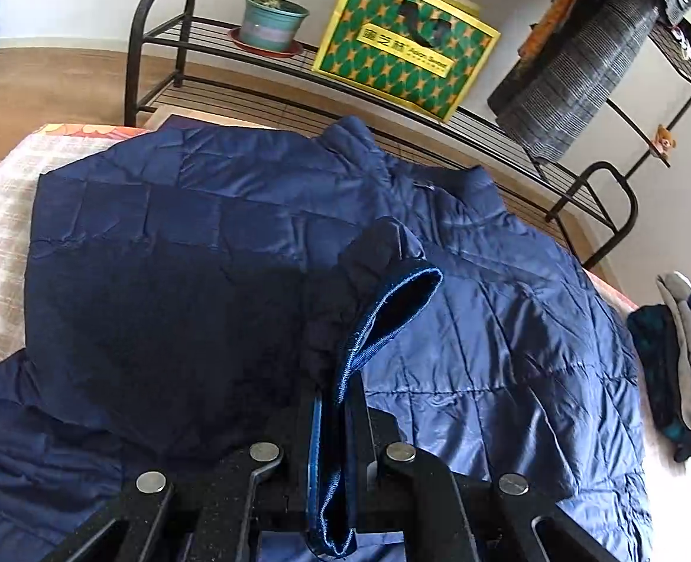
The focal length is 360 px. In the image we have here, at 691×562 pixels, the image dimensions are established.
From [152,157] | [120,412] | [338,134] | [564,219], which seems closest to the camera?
[120,412]

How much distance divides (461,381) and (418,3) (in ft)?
2.339

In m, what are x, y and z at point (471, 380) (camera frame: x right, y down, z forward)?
(0.096, 0.074, 0.257)

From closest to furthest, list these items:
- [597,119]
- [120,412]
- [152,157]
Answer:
[120,412] → [152,157] → [597,119]

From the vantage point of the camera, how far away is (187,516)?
59mm

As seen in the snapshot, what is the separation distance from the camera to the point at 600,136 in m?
1.154

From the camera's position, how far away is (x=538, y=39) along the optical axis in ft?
1.923

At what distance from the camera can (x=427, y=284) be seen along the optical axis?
129mm

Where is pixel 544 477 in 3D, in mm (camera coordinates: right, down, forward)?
(150, 144, 213)

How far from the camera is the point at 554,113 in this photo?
0.613 m

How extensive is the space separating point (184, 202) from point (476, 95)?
1110 mm

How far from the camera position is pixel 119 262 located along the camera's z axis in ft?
0.661

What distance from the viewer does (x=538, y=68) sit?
61.4 cm

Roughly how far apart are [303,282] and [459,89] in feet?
2.243

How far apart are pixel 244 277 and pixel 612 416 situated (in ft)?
1.159

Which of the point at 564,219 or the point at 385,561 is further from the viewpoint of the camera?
the point at 564,219

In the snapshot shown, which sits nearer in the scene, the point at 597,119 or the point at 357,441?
the point at 357,441

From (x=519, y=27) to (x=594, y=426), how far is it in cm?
112.5

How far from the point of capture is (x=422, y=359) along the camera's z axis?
0.251 m

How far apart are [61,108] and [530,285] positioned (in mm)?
1185

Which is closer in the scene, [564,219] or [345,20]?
[345,20]

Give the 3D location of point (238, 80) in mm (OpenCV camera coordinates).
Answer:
(-341, -657, 1027)

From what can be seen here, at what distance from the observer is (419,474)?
70 mm
